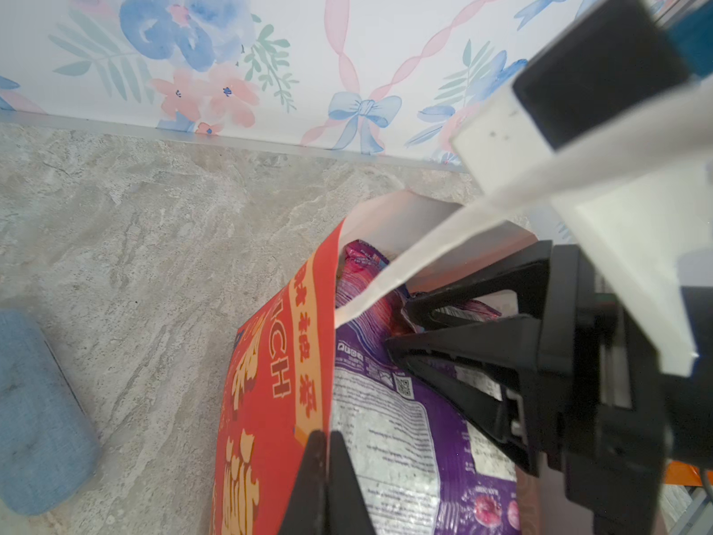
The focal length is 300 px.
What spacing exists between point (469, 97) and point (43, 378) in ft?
2.42

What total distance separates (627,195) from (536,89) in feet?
0.12

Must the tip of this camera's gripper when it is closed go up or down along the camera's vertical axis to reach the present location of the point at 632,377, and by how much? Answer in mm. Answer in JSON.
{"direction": "up", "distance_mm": 23}

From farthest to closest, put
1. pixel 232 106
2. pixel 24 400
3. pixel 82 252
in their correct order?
1. pixel 232 106
2. pixel 82 252
3. pixel 24 400

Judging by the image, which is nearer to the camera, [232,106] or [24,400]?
[24,400]

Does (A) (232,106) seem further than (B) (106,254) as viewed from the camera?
Yes

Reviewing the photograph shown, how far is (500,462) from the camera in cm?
16.5

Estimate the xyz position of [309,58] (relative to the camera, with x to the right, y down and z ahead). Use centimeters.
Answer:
(-7.1, -28.8, 44.3)

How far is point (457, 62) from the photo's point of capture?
0.54 meters

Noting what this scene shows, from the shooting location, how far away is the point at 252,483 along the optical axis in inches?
4.73

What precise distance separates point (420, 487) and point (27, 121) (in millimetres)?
550

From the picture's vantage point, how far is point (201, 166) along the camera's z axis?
1.383ft

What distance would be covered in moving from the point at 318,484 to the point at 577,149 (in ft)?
0.32

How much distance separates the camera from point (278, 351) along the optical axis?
12.4 centimetres

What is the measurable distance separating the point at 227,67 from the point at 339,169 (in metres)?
0.23

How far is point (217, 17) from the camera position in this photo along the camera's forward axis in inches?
14.14

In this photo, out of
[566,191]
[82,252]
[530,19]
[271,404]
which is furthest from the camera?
[530,19]

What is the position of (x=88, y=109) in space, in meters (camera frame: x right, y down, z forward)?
(-0.367, -0.202, 0.379)

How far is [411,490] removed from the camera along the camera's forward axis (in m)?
0.13

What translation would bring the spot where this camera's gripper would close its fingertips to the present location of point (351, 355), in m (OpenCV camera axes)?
(0.006, -0.011, 0.057)

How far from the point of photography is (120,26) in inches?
12.92

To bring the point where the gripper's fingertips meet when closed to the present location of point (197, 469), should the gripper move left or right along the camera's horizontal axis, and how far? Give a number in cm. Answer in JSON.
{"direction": "left", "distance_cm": 14.3}

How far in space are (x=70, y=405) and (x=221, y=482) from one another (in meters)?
0.17

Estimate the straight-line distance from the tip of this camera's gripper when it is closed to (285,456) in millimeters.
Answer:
19

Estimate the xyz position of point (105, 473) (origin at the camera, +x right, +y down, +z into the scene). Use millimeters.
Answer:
(-219, 168, 237)

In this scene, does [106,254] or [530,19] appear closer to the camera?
[106,254]

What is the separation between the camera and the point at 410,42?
19.02 inches
